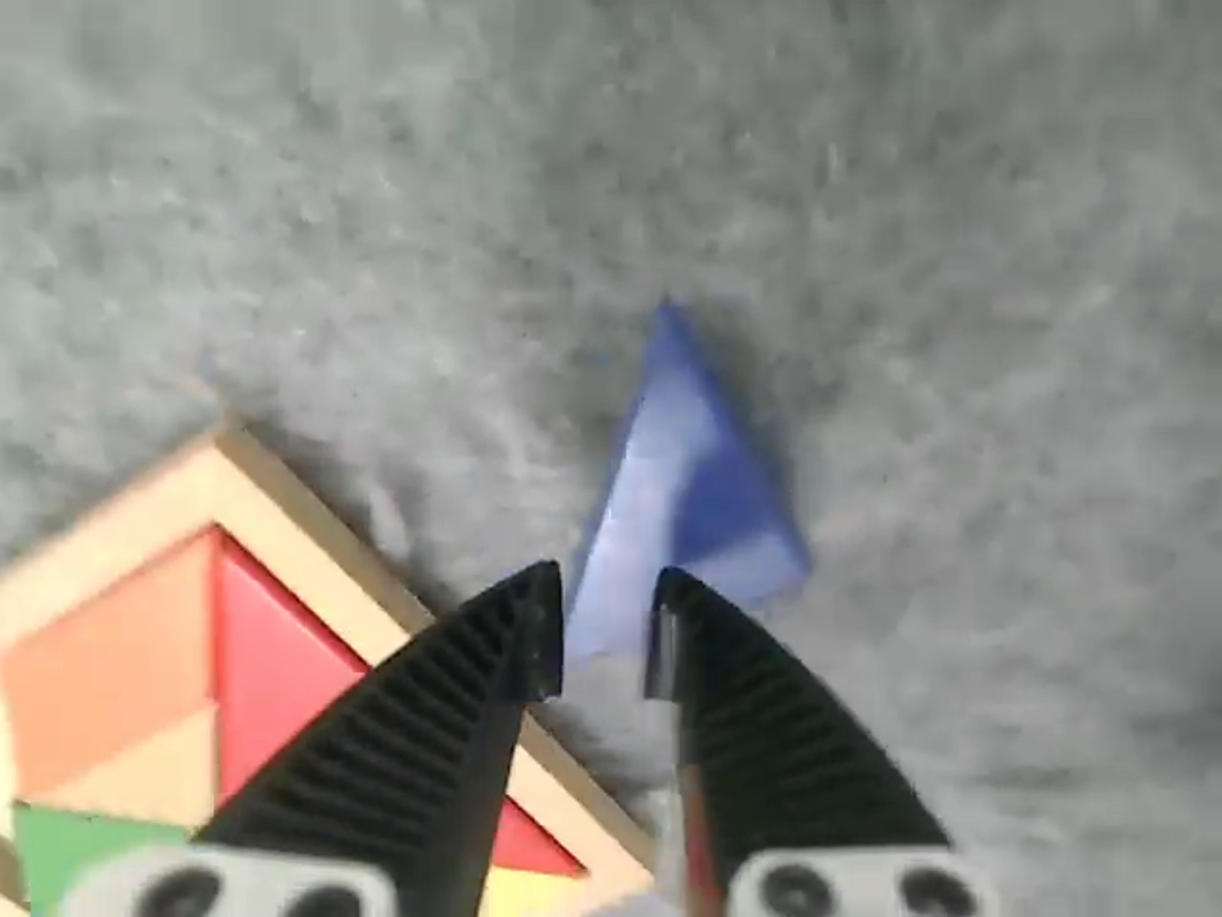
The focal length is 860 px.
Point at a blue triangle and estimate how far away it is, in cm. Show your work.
Location: (682, 499)
Edge pixels: (613, 479), (803, 539)
Span in pixels = √((803 − 613)² + (539 − 479)²) = 199 px
Actual span ≈ 3.2 cm
Depth = focal length × actual span / span in pixels = 860 × 3.2 / 199 = 13.8 cm
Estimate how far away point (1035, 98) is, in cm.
10.9
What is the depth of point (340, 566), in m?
0.135
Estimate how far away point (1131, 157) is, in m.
0.112
